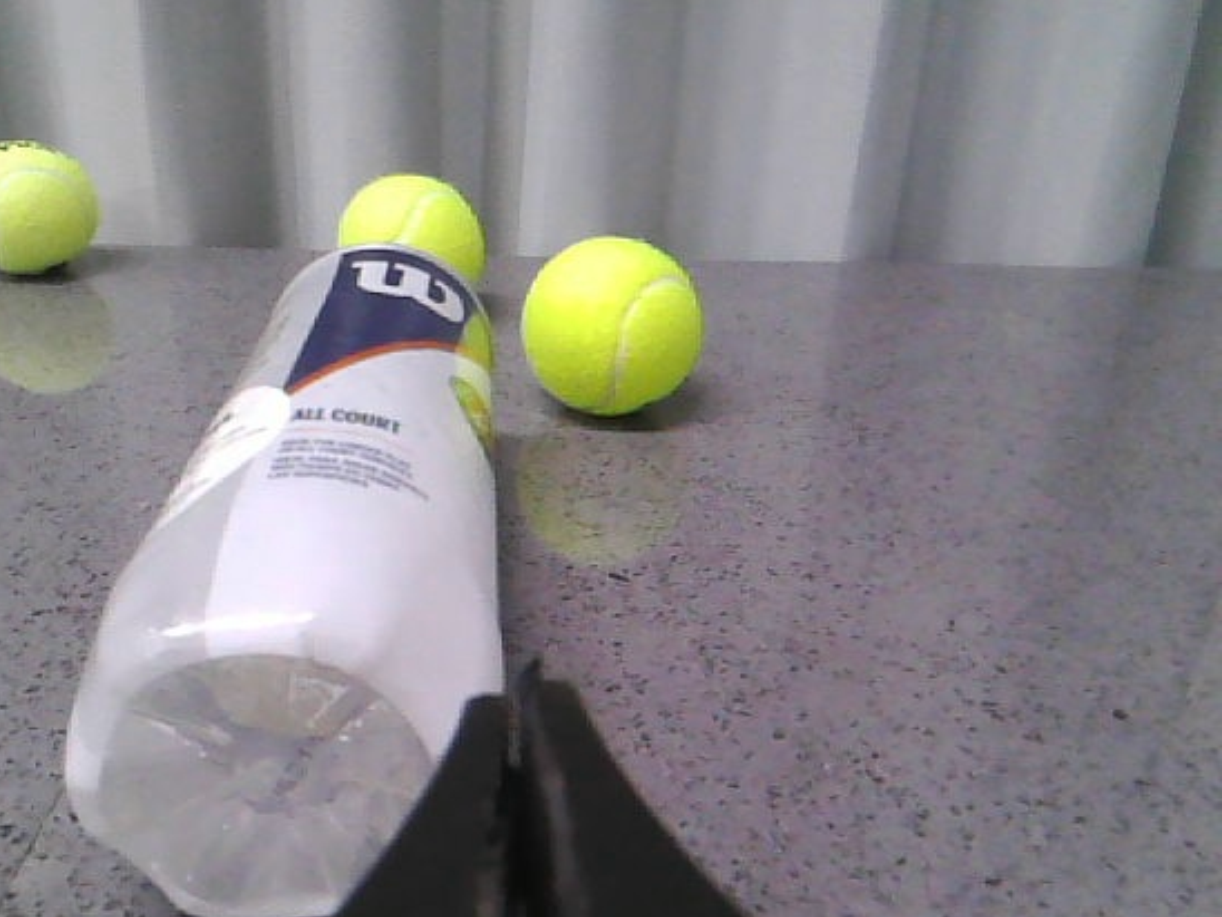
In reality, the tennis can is 7.4 centimetres wide.
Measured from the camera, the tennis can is 18.3 centimetres away.
